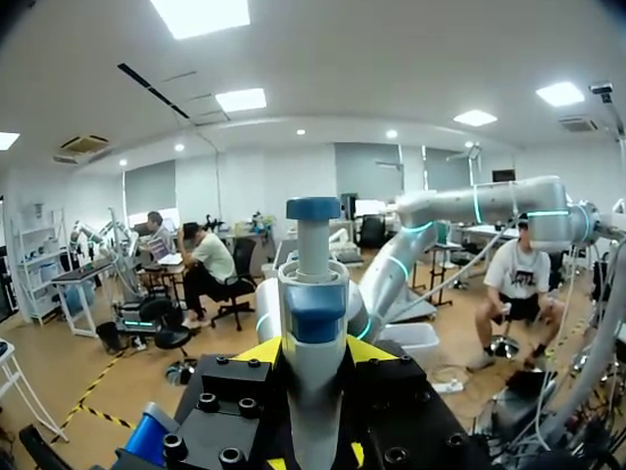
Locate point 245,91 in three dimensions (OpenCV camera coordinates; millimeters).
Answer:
(-777, -1675, 2372)

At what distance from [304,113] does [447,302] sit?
3390mm

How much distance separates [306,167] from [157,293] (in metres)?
3.956

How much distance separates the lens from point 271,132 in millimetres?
4120

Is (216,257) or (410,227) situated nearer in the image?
(410,227)

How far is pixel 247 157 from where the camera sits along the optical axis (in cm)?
499.9

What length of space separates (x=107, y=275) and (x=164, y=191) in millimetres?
2398

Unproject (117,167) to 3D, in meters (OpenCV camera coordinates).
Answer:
(-4.475, -1.621, 4.062)

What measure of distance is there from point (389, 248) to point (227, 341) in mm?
2008

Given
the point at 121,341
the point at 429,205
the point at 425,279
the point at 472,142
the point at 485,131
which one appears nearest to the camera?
the point at 429,205

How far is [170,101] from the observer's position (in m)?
2.210

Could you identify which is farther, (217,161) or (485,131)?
(217,161)

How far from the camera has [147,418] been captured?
0.175m

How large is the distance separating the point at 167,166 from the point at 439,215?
5901mm

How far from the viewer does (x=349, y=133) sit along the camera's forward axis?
4.511m

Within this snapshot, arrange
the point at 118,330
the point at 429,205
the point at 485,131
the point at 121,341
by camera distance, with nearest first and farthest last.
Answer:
1. the point at 429,205
2. the point at 121,341
3. the point at 118,330
4. the point at 485,131

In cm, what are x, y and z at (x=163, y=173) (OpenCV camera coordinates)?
(-355.4, -151.1, 484.2)

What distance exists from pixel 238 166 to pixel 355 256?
3987 mm

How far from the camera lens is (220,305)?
9.292ft

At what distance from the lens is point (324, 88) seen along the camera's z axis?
262.1 centimetres

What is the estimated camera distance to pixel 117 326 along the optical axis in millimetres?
1950

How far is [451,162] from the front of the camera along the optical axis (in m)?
5.658

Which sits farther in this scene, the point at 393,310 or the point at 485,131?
the point at 485,131
